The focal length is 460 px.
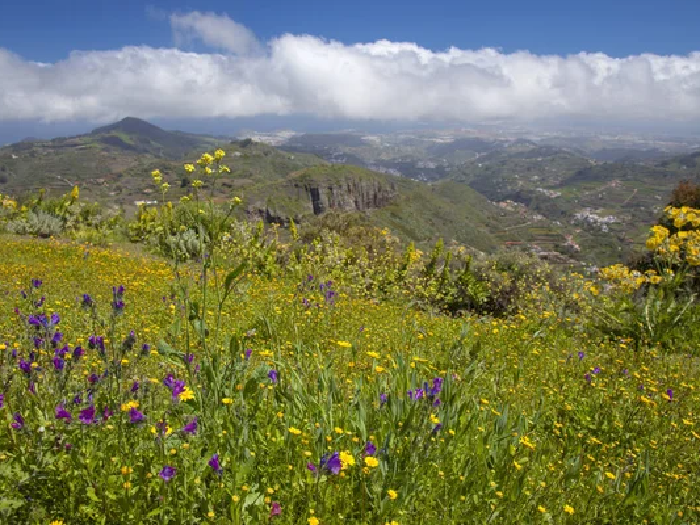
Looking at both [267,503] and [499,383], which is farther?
[499,383]

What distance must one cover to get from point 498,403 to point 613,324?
5.60 metres

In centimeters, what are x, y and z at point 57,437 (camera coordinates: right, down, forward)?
(-157, 94, 248)

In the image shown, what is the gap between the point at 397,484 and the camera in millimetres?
2827

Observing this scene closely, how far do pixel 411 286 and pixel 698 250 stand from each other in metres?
6.28

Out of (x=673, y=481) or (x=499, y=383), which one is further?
(x=499, y=383)

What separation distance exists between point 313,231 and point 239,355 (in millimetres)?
12465

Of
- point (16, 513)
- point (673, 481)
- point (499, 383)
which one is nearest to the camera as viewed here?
point (16, 513)

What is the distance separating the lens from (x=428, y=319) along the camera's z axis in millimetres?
8267

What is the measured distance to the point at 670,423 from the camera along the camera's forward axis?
4.78m

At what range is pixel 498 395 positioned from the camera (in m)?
4.85

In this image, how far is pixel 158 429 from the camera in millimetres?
2509

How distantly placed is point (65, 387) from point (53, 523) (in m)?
0.76

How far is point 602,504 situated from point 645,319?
257 inches

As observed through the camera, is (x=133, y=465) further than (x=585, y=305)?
No

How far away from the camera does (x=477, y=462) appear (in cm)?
314

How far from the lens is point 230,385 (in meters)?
3.09

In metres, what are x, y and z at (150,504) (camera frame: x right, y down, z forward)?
(-1.09, 1.32, 2.52)

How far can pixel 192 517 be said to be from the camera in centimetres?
240

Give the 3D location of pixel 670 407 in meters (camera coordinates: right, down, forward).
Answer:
(3.47, 1.57, 4.95)

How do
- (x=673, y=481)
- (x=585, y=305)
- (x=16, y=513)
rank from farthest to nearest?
(x=585, y=305)
(x=673, y=481)
(x=16, y=513)

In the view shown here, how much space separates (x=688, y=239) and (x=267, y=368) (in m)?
10.9

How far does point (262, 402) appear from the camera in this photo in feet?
11.7
